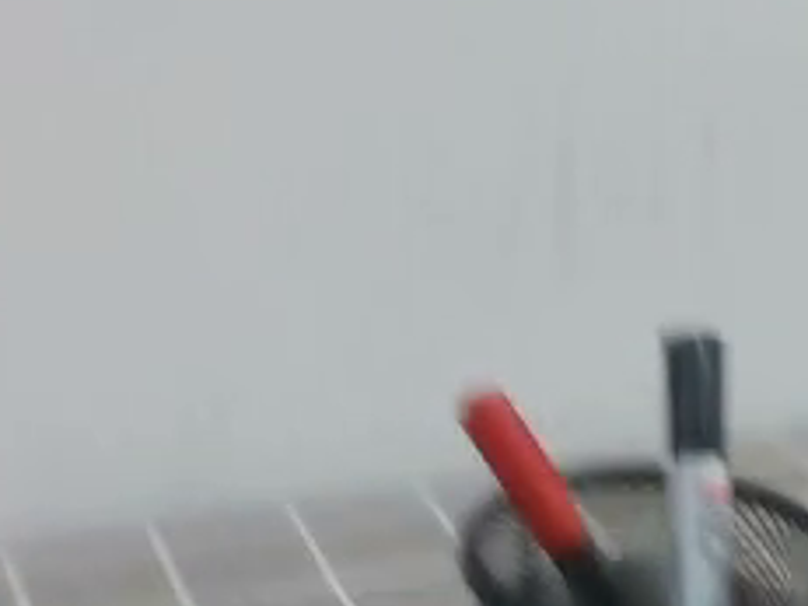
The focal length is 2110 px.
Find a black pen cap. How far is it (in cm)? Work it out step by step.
Pixel: (694, 436)
Edges: (694, 331), (694, 450)
Span in pixels = 450 - 331 = 119 px
Actual span: about 2.7 cm
Depth = focal length * actual span / span in pixels = 2110 * 2.7 / 119 = 47.9 cm
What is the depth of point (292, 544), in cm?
70.8
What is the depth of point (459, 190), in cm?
72.6
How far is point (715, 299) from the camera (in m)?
0.785
